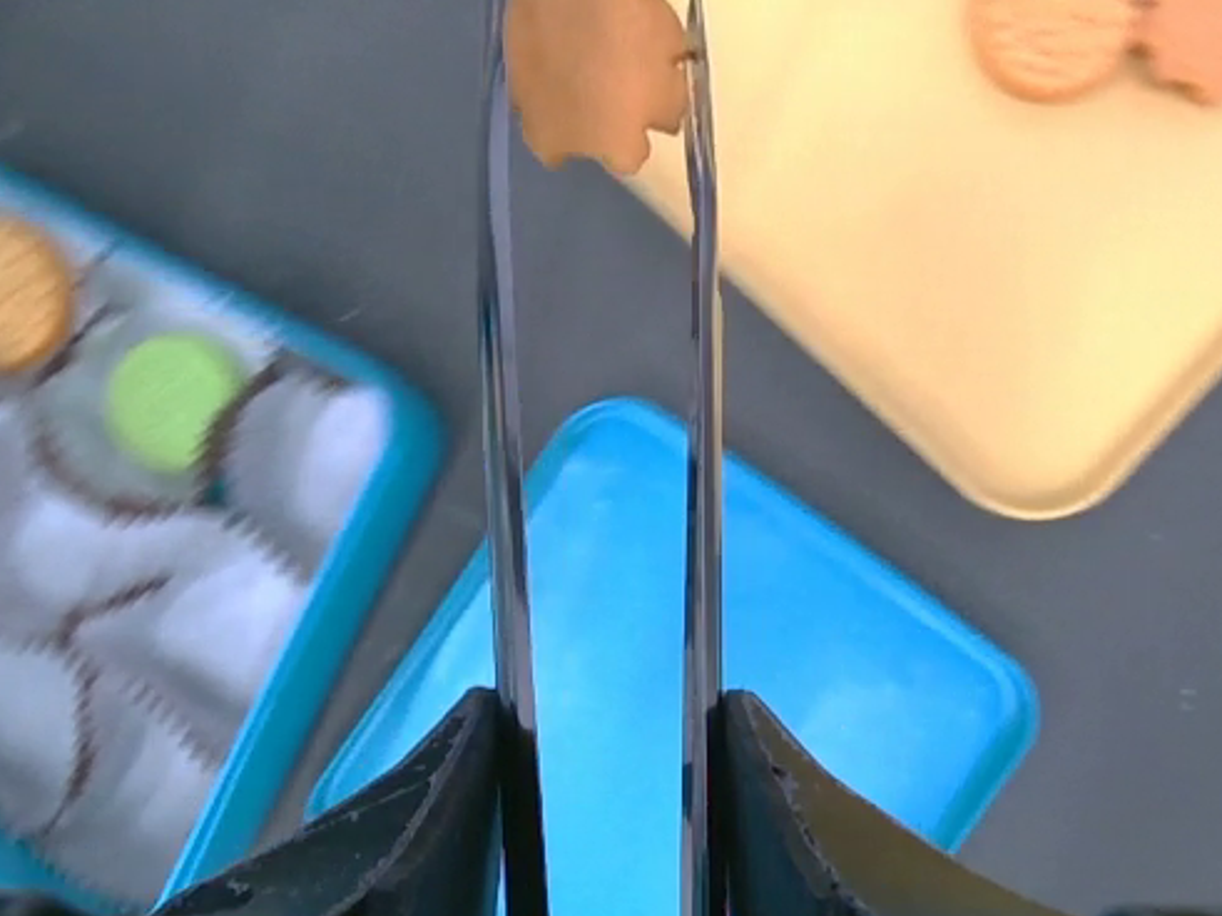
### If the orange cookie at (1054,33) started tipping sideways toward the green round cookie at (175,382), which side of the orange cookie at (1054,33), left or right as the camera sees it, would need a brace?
left

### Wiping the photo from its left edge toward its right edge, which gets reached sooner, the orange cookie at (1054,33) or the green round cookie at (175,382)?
the green round cookie

